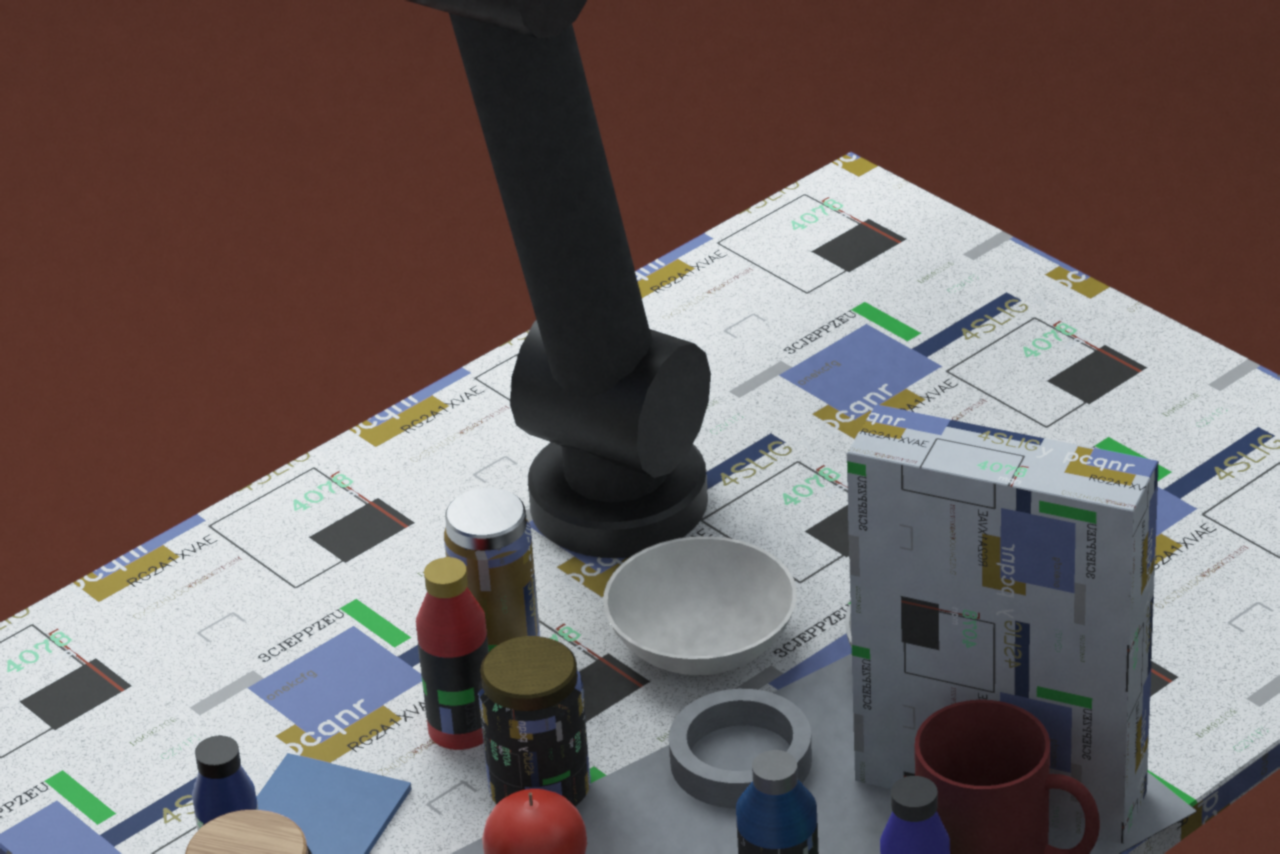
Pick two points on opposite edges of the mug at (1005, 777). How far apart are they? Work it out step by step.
Actual size ≈ 10.0 cm
Endpoints: (920, 777), (1069, 777)
Size in pixels = 1069 - 920 = 149 px
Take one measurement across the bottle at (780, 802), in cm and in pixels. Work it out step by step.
Actual size ≈ 5.2 cm
Endpoints: (737, 802), (815, 802)
Size in pixels = 815 - 737 = 78 px
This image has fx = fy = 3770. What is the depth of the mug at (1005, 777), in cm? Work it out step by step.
Distance from the camera = focal length * actual size / size in pixels = 3770 * 10.0 / 149 = 253.0 cm
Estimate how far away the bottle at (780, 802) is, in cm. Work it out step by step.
Distance from the camera = focal length * actual size / size in pixels = 3770 * 5.2 / 78 = 251.3 cm
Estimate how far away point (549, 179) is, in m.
2.650
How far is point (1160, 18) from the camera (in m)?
5.325
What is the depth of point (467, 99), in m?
5.250
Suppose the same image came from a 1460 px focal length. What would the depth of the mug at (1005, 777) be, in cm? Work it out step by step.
Distance from the camera = focal length * actual size / size in pixels = 1460 * 10.0 / 149 = 98.0 cm
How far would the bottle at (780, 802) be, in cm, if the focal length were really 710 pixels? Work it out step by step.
Distance from the camera = focal length * actual size / size in pixels = 710 * 5.2 / 78 = 47.3 cm
